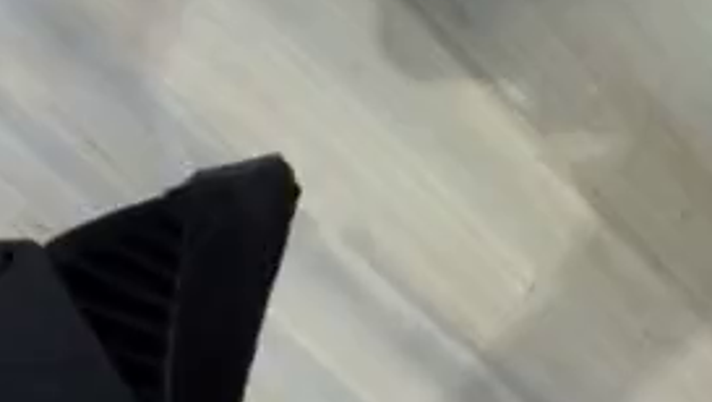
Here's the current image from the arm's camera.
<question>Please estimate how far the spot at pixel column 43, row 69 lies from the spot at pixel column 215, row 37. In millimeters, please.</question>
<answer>About 71 millimeters</answer>
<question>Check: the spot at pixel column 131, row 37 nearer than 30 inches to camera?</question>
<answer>Yep</answer>
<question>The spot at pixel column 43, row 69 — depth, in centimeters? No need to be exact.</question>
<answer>About 38 centimeters</answer>
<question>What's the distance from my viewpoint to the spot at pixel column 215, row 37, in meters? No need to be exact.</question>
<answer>About 0.36 meters</answer>
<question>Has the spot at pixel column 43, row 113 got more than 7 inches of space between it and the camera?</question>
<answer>Yep</answer>
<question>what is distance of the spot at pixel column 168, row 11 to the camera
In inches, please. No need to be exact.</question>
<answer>About 14 inches</answer>
